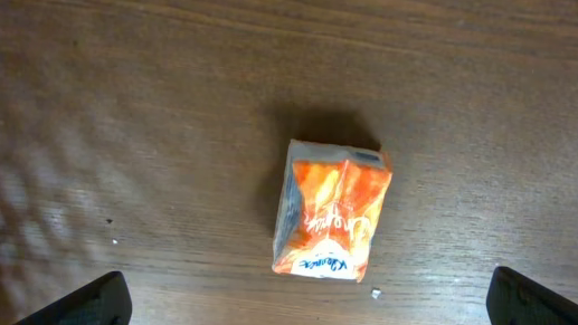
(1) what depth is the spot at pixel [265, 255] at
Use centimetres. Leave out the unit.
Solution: 23.3
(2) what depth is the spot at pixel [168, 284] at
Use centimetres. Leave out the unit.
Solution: 25.1
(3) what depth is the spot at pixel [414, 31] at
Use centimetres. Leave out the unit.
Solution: 16.8
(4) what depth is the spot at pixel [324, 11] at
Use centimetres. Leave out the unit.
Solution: 16.7
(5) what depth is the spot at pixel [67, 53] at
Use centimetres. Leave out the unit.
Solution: 18.8
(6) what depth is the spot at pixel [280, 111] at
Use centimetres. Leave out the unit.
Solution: 19.1
